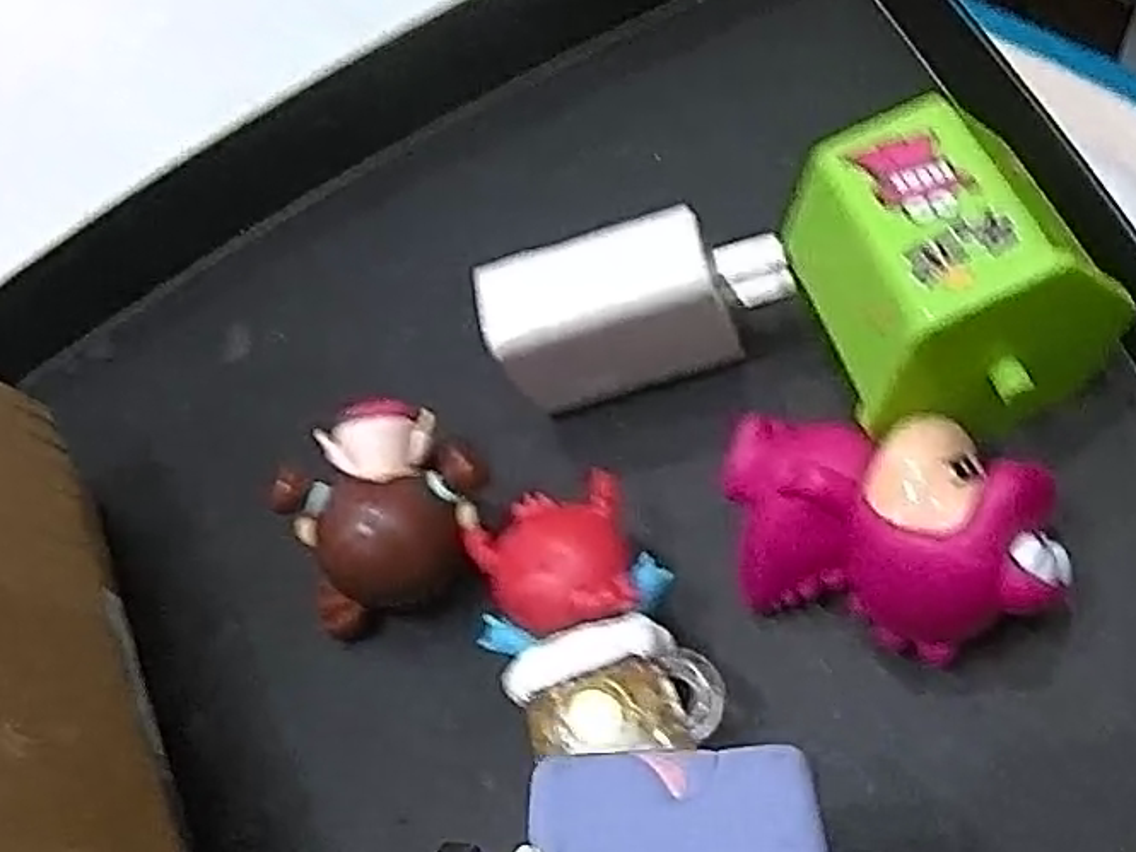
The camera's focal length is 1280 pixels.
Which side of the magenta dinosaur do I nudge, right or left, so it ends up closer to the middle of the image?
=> right
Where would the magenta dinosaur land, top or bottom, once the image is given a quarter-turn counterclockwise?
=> top
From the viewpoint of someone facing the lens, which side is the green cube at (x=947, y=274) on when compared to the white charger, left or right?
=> left
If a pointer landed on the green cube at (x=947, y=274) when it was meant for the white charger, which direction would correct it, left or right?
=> left
